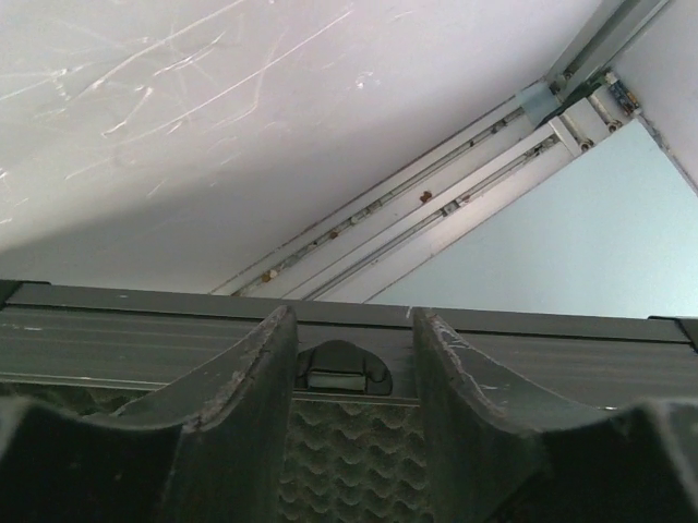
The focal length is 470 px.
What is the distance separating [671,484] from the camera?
1.19 inches

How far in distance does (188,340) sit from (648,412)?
0.462 ft

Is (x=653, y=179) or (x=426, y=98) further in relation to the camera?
(x=653, y=179)

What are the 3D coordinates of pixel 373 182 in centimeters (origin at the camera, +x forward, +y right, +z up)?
(40.4, 2.1, 6.8)

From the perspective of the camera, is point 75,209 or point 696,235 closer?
point 75,209

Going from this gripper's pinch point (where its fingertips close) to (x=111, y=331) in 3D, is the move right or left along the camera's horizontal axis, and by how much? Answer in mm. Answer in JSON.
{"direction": "left", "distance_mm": 79}

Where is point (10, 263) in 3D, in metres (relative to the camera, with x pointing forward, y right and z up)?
(0.187, -0.134, -0.001)

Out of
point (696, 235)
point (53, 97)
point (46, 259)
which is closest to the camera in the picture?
point (53, 97)

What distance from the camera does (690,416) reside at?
0.109 feet

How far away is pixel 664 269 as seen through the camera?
0.350 meters

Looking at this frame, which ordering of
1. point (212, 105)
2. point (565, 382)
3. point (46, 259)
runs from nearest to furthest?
point (565, 382) → point (212, 105) → point (46, 259)

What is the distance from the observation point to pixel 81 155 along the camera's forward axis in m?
0.150

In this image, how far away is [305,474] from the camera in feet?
0.544

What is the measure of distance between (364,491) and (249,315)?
7.8cm

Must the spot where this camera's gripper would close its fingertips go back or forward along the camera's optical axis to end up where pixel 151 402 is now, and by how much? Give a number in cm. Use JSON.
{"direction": "back", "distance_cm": 7.0}

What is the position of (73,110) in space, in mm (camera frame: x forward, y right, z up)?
(130, -76, 42)

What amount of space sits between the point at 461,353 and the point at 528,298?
27.3 centimetres

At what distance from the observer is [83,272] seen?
234mm

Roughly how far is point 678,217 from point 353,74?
0.297 meters

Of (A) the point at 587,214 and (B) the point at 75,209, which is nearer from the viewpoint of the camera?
(B) the point at 75,209

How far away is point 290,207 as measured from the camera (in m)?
0.330

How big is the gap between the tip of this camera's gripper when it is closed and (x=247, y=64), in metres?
0.091

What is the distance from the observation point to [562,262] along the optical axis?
354 millimetres

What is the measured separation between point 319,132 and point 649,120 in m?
0.294

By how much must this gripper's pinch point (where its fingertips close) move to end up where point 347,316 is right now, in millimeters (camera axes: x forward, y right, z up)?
(14, -2, -1)

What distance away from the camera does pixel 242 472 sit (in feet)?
0.231
